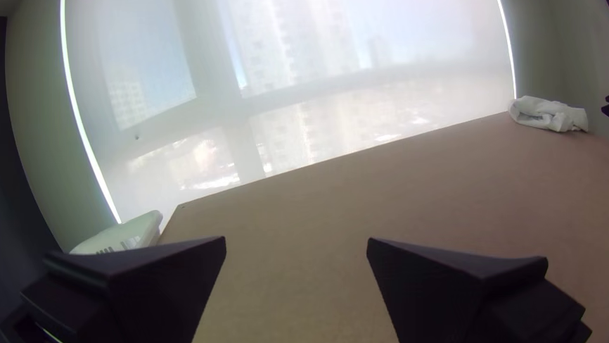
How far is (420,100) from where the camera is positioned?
2.623 feet

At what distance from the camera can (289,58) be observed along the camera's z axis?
0.678m

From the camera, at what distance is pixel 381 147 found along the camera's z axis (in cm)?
49.4

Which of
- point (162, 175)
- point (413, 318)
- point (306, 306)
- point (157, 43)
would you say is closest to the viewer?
point (413, 318)

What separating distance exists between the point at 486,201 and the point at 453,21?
86.0 cm

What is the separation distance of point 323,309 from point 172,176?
2.354 ft

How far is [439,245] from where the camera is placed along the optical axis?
0.706ft

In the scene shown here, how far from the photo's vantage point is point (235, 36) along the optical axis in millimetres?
621

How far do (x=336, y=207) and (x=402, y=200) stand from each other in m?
0.092

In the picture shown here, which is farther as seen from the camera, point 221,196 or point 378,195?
point 221,196

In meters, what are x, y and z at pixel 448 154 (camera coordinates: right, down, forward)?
(0.267, -0.034, 0.394)

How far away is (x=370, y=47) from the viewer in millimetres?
704

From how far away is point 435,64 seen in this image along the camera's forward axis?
756 millimetres

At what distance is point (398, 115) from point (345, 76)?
0.241 m

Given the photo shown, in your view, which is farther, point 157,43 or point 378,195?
point 157,43

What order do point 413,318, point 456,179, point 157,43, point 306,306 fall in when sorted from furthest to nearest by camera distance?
1. point 157,43
2. point 456,179
3. point 306,306
4. point 413,318

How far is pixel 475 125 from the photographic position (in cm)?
49.9

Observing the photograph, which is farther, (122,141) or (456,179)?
(122,141)

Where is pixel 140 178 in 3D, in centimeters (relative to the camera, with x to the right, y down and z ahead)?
(-56.7, 1.8, 70.2)

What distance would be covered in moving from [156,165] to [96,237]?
32.0cm

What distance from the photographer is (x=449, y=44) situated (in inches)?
28.78

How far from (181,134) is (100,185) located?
16.21 inches

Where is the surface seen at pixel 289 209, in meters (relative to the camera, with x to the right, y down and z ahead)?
(-0.022, 0.055, 0.351)
